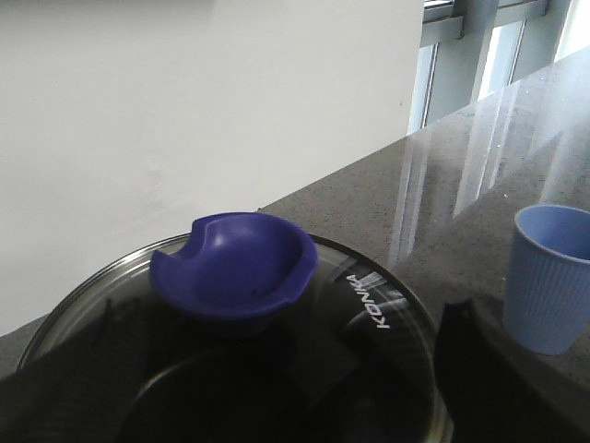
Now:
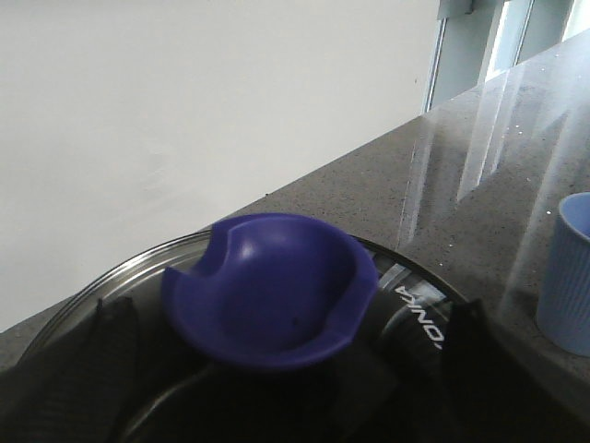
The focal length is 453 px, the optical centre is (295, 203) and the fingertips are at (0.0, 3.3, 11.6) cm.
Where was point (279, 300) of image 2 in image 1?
[242, 277]
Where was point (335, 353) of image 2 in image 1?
[278, 309]
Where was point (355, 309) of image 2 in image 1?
[298, 281]
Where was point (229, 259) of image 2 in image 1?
[205, 247]
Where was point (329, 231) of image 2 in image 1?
[285, 226]
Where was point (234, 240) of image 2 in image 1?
[210, 232]
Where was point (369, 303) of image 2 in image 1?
[310, 277]
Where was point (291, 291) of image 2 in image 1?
[252, 270]
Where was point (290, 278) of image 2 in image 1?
[253, 261]
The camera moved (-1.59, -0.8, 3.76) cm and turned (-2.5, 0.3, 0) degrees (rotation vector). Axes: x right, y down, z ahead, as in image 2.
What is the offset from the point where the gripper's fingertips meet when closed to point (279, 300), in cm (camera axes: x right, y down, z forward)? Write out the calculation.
In image 1: (242, 277)
Lens distortion: small
Without the rotation = (242, 277) rotated by (2.5, -0.3, 0) degrees = (240, 257)
Parallax in y = 257 - 300 = -43 px
Pixels from centre = 257 - 203 = 54 px
Depth = (focal length * move down - pixels from centre * move ahead) / parallax = (453 * (-0.8) - 54 * 3.76) / (-43) = (-362.4 - 203.04) / (-43) = -565.44 / (-43) = 13.1 cm
Right of the camera = (x - centre x) * depth / focal length = (279 - 295) * 13.1 / 453 = -0.5 cm
Down from the camera = (y - centre y) * depth / focal length = (300 - 203) * 13.1 / 453 = 2.8 cm
From the fingertips = (right, down, depth) - fingertips = (-0.5, 2.8, 13.1) - (0.0, 3.3, 11.6) = (-0.5, -0.5, 1.5) cm
Would the fingertips close on that exact spot? no
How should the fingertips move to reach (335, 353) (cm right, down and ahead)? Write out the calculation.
In image 1: (278, 309)
Lens distortion: small
Without the rotation = (278, 309) rotated by (2.5, -0.3, 0) degrees = (276, 288)
Parallax in y = 288 - 353 = -65 px
Pixels from centre = 288 - 203 = 85 px
Depth = (focal length * move down - pixels from centre * move ahead) / parallax = (453 * (-0.8) - 85 * 3.76) / (-65) = (-362.4 - 319.6) / (-65) = -682 / (-65) = 10.5 cm
Right of the camera = (x - centre x) * depth / focal length = (335 - 295) * 10.5 / 453 = 0.9 cm
Down from the camera = (y - centre y) * depth / focal length = (353 - 203) * 10.5 / 453 = 3.5 cm
From the fingertips = (right, down, depth) - fingertips = (0.9, 3.5, 10.5) - (0.0, 3.3, 11.6) = (0.9, 0.2, -1.1) cm
Would the fingertips close on that exact spot? yes
